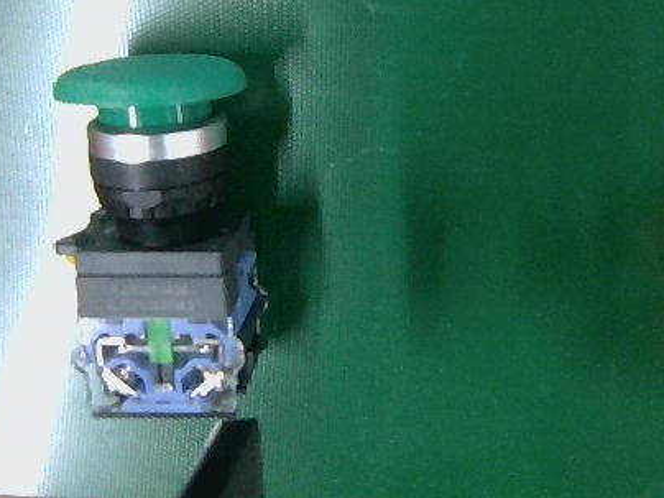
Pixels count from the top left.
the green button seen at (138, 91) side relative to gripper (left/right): Left.
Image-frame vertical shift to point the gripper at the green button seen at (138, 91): Up.
